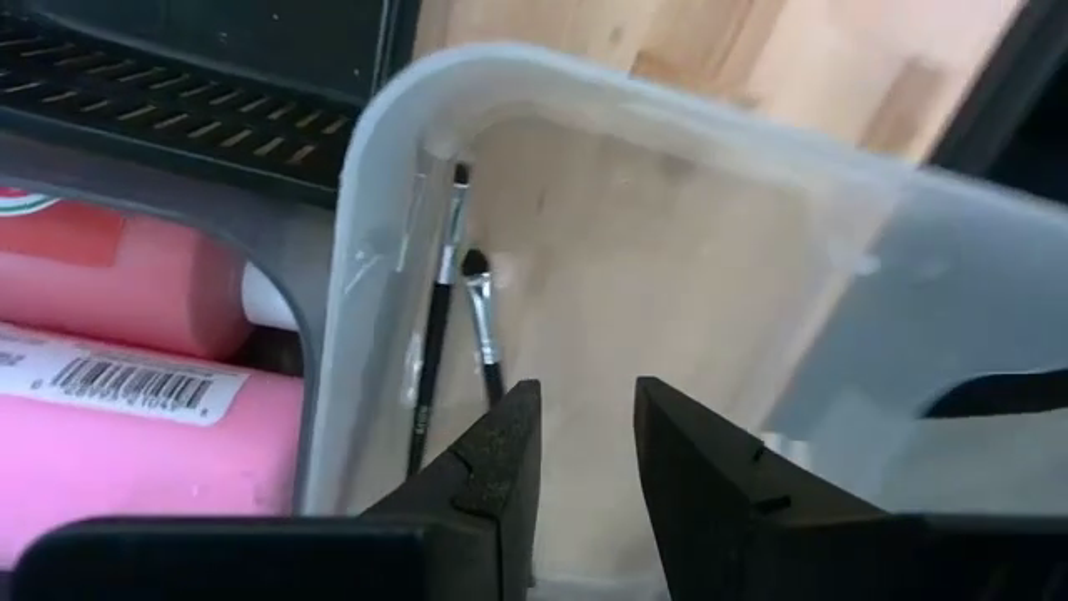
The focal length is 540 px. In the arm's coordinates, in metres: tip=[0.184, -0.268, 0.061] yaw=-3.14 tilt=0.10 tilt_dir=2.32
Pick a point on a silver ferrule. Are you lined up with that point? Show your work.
Silver ferrule: pixel (479, 282)
Where the gripper would land: (556, 276)
Error right in the image ≈ -0.025 m
Error up in the image ≈ -0.001 m
Image right, in the arm's axes = (cos(yaw), sin(yaw)) = (cos(-3.14), sin(-3.14)) = (-1.000, -0.002)
Image up, in the arm's axes = (-sin(yaw), cos(yaw)) = (0.002, -1.000)
Move = error right · image right + error up · image up = -0.025 · (-1.000, -0.002) + (-0.001) · (0.002, -1.000) = (0.025, 0.001) m
New position = tip + move = (0.184, -0.268) + (0.025, 0.001) = (0.209, -0.267) m
Distance to move = √(0.025² + 0.001²) = 0.025 m
Lined up (within 0.02 m)? 0.025 ≥ 0.02, so no
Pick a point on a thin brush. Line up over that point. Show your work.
Thin brush: pixel (454, 226)
Where the gripper would land: (556, 276)
Error right in the image ≈ -0.031 m
Error up in the image ≈ 0.017 m
Image right, in the arm's axes = (cos(yaw), sin(yaw)) = (cos(-3.14), sin(-3.14)) = (-1.000, -0.002)
Image up, in the arm's axes = (-sin(yaw), cos(yaw)) = (0.002, -1.000)
Move = error right · image right + error up · image up = -0.031 · (-1.000, -0.002) + 0.017 · (0.002, -1.000) = (0.031, -0.017) m
New position = tip + move = (0.184, -0.268) + (0.031, -0.017) = (0.215, -0.285) m
Distance to move = √(0.031² + (-0.017)²) = 0.035 m
Already lined up (within 0.02 m)? 0.035 ≥ 0.02, so no
